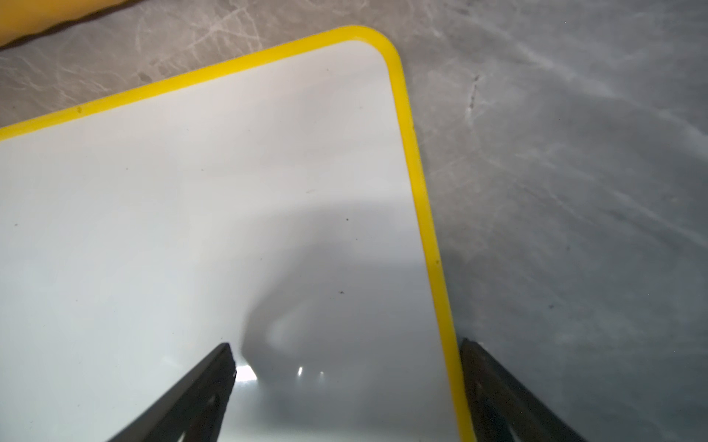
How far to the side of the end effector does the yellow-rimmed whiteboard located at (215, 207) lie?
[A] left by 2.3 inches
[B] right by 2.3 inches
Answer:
[A]
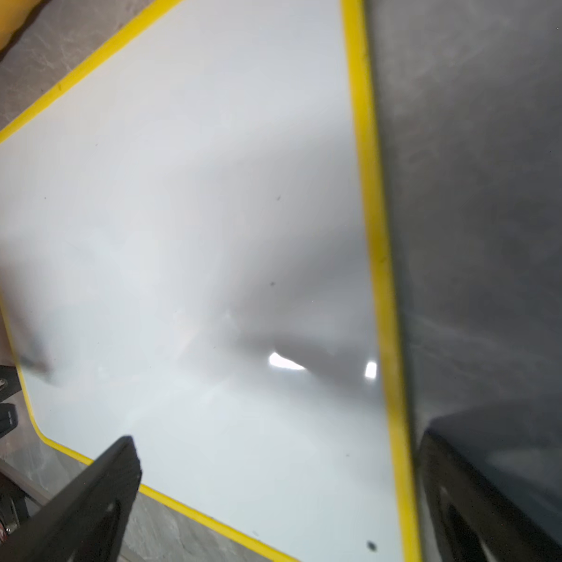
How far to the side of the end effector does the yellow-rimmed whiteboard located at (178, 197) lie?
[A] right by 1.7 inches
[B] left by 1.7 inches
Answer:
[B]
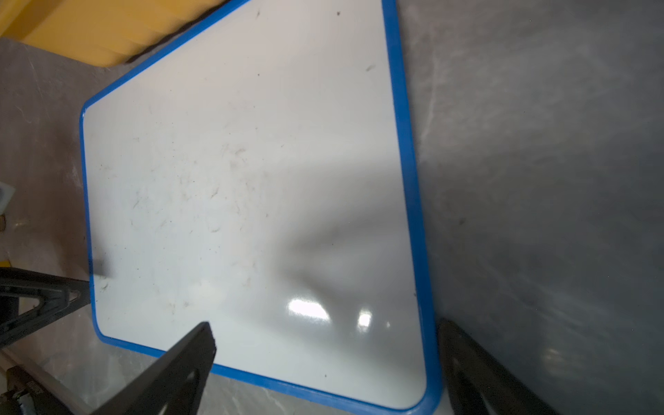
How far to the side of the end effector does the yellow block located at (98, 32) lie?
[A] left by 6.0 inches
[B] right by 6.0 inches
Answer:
[A]
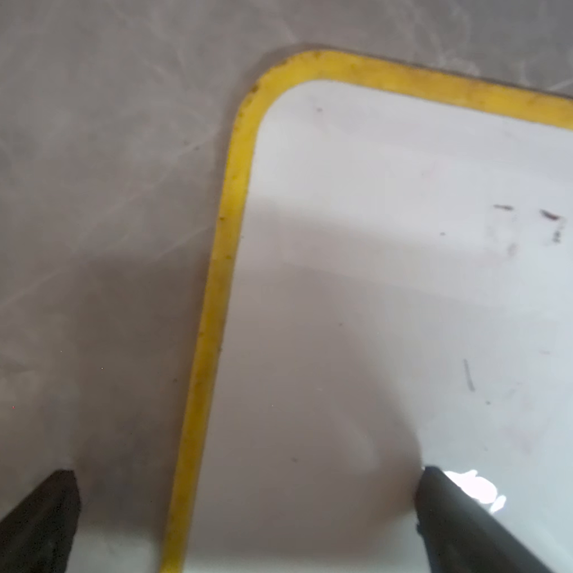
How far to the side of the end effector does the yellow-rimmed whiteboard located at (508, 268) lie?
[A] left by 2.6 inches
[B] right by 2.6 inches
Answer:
[B]
